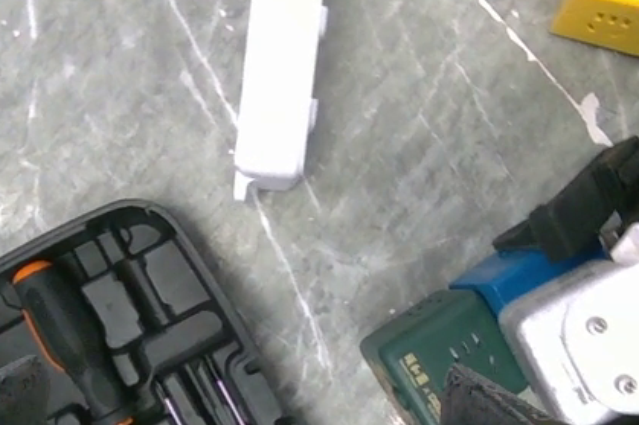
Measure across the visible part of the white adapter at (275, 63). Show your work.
Actual size ≈ 3.1 cm
Opposite edges: (244, 60), (315, 67)
Apparent size = √((315 − 244)² + (67 − 60)²) = 71 px
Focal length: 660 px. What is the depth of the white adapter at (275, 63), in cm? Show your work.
Distance from the camera = focal length × actual size ÷ apparent size = 660 × 3.1 ÷ 71 = 28.8 cm
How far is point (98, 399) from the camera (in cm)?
34.6
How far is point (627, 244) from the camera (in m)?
0.215
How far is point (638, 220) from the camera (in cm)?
23.0
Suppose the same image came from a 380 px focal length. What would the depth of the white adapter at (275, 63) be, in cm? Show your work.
Distance from the camera = focal length × actual size ÷ apparent size = 380 × 3.1 ÷ 71 = 16.6 cm
